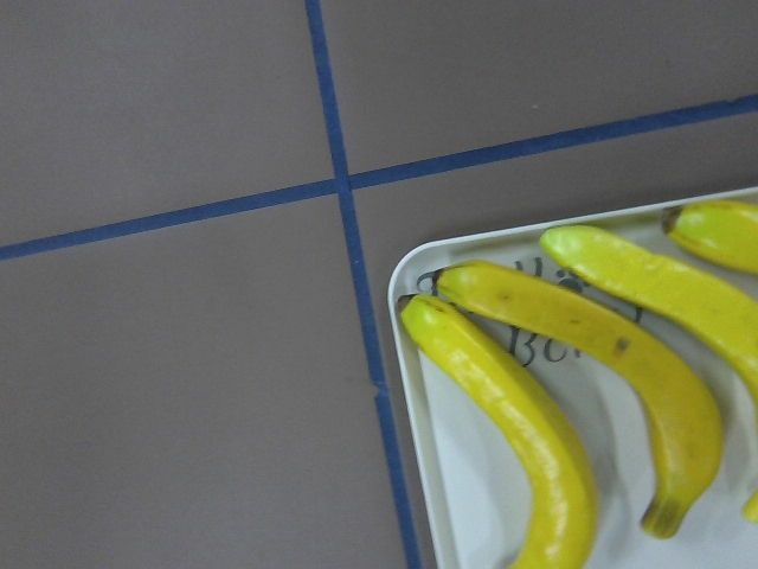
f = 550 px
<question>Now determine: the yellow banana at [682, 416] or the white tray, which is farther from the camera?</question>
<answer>the white tray</answer>
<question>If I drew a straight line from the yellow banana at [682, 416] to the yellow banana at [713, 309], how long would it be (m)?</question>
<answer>roughly 0.060 metres</answer>
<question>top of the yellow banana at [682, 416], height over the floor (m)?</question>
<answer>roughly 0.035 metres</answer>
